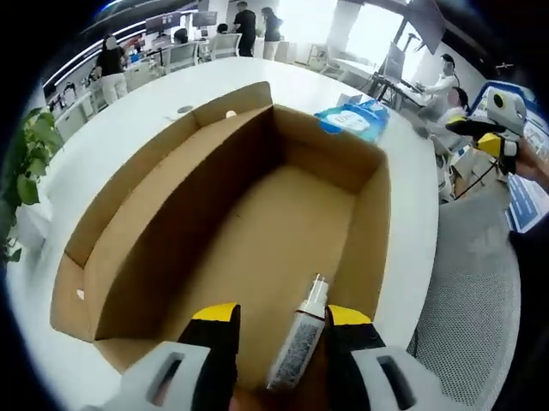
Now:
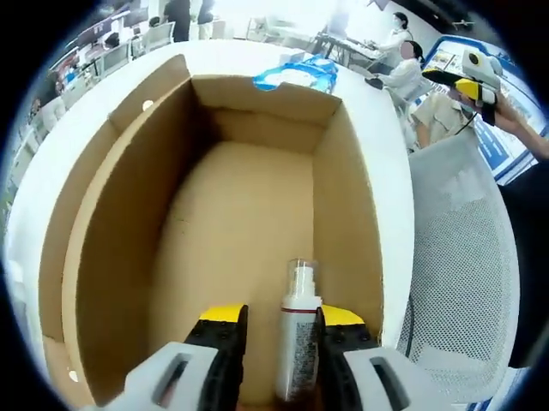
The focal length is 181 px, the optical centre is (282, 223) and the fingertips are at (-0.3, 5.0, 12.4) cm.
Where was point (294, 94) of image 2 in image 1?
[350, 142]
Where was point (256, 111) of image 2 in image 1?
[319, 147]
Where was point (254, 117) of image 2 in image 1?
[316, 151]
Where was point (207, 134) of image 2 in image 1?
[274, 154]
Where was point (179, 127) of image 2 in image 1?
[256, 144]
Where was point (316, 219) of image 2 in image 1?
[345, 249]
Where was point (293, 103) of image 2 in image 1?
[348, 148]
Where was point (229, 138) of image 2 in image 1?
[294, 163]
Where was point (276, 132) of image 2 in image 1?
[330, 168]
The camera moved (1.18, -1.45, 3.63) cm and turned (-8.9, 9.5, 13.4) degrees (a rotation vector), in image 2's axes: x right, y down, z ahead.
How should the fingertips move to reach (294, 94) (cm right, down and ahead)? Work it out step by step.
In image 1: (350, 142)
Lens distortion: too large to triangulate
Estimated depth ≈ 13.8 cm
Right of the camera ≈ 1.1 cm
Down from the camera ≈ -12.1 cm
Offset = (right, down, depth) − fingertips = (1.1, -12.1, 13.8) − (-0.3, 5.0, 12.4) = (1.4, -17.1, 1.4) cm
Between the fingers? no
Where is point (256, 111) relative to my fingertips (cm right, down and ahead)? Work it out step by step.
In image 1: (319, 147)
Lens distortion: too large to triangulate
Estimated depth ≈ 15.8 cm
Right of the camera ≈ -2.7 cm
Down from the camera ≈ -11.4 cm
Offset = (right, down, depth) − fingertips = (-2.7, -11.4, 15.8) − (-0.3, 5.0, 12.4) = (-2.4, -16.4, 3.4) cm
Between the fingers? no
